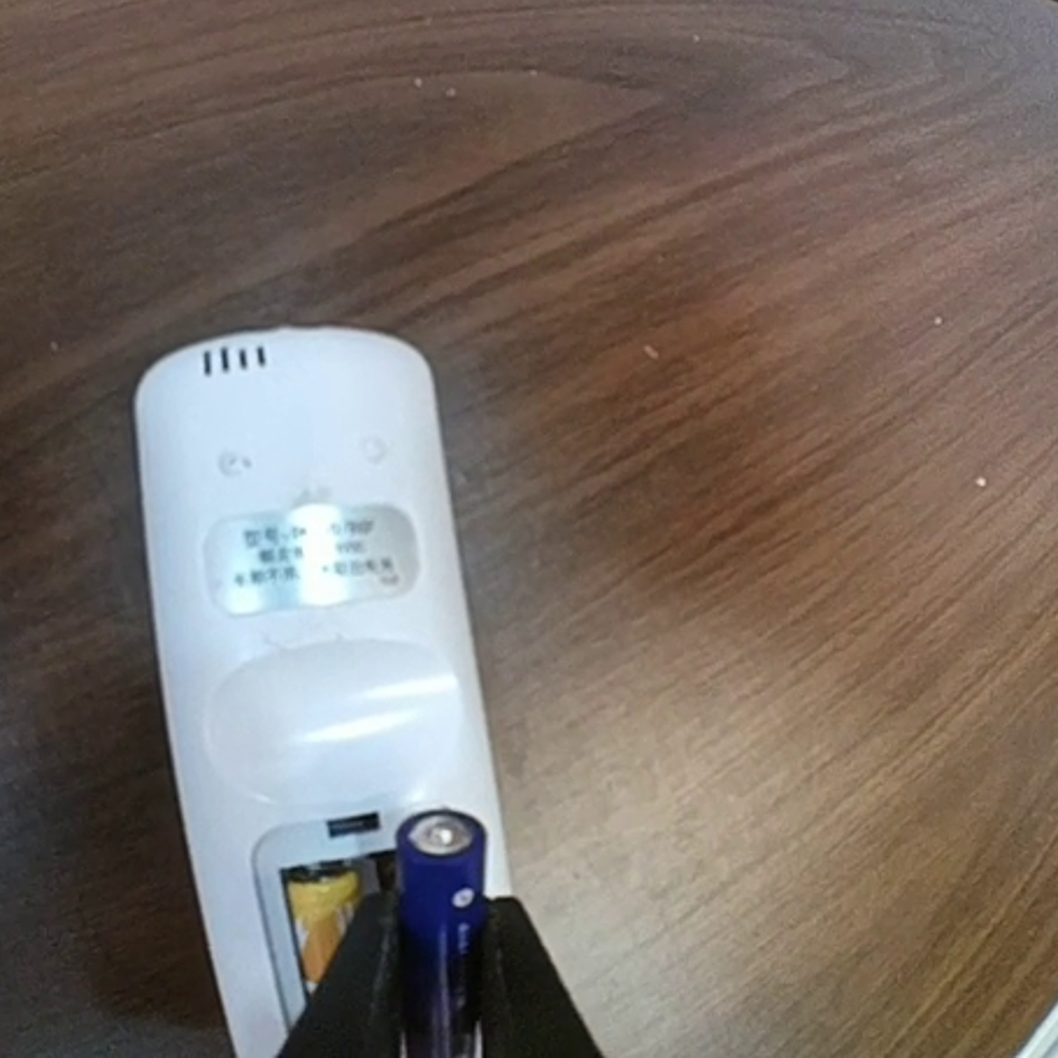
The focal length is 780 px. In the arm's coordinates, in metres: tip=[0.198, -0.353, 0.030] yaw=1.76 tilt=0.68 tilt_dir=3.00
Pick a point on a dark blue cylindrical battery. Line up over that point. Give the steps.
Dark blue cylindrical battery: at (442, 842)
Spot straight below the gripper: (441, 929)
Error right in the image ≈ -0.004 m
Error up in the image ≈ 0.015 m
Image right, in the arm's axes = (cos(yaw), sin(yaw)) = (cos(1.76), sin(1.76)) = (-0.188, 0.982)
Image up, in the arm's axes = (-sin(yaw), cos(yaw)) = (-0.982, -0.188)
Move = error right * image right + error up * image up = -0.004 * (-0.188, 0.982) + 0.015 * (-0.982, -0.188) = (-0.014, -0.007) m
Goal = tip + move = (0.198, -0.353) + (-0.014, -0.007) = (0.184, -0.360) m
Length of the move = sqrt((-0.014)^2 + (-0.007)^2) = 0.016 m
Lined up before the move (within 0.02 m)? 0.016 < 0.02, so yes
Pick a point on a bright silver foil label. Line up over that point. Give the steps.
Bright silver foil label: at (317, 556)
Spot straight below the gripper: (441, 929)
Error right in the image ≈ -0.017 m
Error up in the image ≈ 0.049 m
Image right, in the arm's axes = (cos(yaw), sin(yaw)) = (cos(1.76), sin(1.76)) = (-0.188, 0.982)
Image up, in the arm's axes = (-sin(yaw), cos(yaw)) = (-0.982, -0.188)
Move = error right * image right + error up * image up = -0.017 * (-0.188, 0.982) + 0.049 * (-0.982, -0.188) = (-0.045, -0.026) m
Goal = tip + move = (0.198, -0.353) + (-0.045, -0.026) = (0.153, -0.379) m
Length of the move = sqrt((-0.045)^2 + (-0.026)^2) = 0.052 m
Lined up before the move (within 0.02 m)? 0.052 >= 0.02, so no
